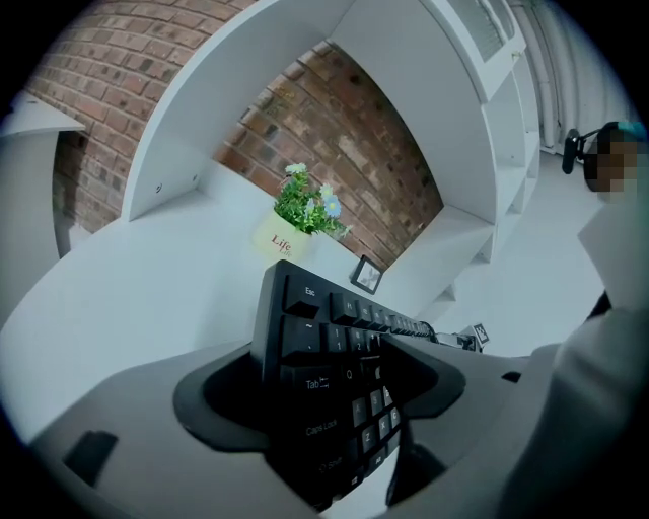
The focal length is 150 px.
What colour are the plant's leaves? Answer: Green
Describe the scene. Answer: A gripper holds a black keyboard above a white desk with shelves, seen through a fisheye lens. A potted flowering plant and a small dark-framed item sit on the desk in front of a brick wall. A person with a blurred face is partly visible at the right edge.
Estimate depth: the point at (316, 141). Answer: Roughly 357mm.
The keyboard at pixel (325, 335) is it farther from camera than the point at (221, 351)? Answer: Yes.
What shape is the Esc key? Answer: Roughly square
